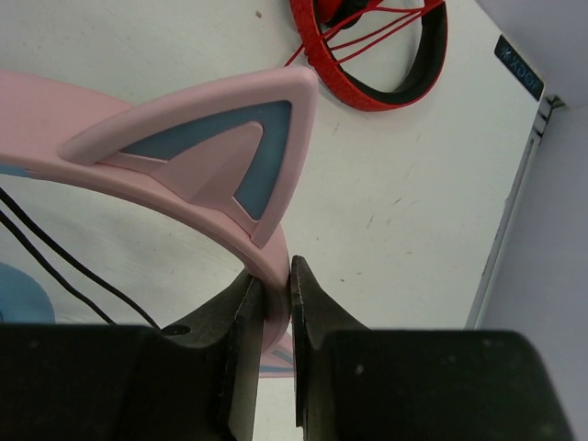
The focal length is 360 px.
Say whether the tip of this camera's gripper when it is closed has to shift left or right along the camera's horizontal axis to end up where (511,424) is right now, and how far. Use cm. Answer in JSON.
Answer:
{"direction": "right", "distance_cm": 2.4}

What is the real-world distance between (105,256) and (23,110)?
227mm

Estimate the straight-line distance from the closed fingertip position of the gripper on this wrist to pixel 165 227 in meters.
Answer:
0.178

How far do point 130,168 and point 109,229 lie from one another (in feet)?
0.727

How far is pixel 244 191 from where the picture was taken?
0.328ft

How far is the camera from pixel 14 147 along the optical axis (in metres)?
0.071

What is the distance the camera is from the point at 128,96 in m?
0.284

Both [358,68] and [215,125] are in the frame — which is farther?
[358,68]

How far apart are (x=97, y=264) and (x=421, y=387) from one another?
294 mm

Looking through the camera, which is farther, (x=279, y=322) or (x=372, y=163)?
(x=372, y=163)

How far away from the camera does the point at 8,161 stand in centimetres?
7.1

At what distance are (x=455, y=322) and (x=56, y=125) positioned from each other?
0.460 metres

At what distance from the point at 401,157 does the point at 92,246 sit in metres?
0.316

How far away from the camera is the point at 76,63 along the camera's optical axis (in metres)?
0.269

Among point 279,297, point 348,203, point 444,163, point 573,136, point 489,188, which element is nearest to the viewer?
point 279,297

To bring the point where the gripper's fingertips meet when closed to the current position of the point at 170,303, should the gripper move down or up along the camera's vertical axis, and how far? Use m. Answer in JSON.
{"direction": "down", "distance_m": 0.048}

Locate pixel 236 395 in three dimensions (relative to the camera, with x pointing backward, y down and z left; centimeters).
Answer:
(-7.3, 3.5, 1.2)

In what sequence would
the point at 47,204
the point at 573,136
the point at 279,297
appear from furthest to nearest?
the point at 573,136 → the point at 47,204 → the point at 279,297

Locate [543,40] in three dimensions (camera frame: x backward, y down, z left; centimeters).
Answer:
(-46.7, -24.3, -32.7)

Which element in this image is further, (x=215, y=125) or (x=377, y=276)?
(x=377, y=276)

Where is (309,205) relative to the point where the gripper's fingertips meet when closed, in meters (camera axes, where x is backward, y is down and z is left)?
(-0.203, -0.037, -0.021)

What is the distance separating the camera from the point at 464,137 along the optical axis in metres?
0.444

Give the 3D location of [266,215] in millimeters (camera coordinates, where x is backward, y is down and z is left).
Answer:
(-108, -3, 8)

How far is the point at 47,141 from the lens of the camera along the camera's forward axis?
0.244ft

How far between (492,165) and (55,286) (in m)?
0.497

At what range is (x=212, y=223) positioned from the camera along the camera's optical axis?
0.101 metres

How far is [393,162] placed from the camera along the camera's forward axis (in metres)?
0.396
